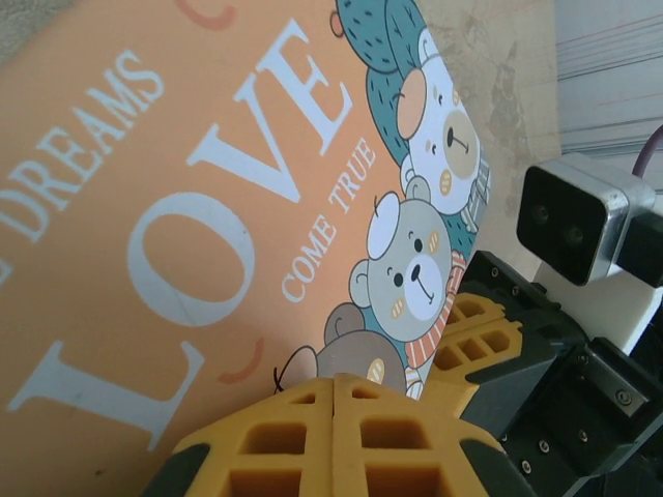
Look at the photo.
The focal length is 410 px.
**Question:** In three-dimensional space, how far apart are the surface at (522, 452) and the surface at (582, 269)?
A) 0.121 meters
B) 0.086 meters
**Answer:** B

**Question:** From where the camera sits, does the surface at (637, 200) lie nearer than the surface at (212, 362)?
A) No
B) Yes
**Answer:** A

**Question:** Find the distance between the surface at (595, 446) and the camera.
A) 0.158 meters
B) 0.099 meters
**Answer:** A

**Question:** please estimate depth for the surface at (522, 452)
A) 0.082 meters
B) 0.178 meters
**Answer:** B

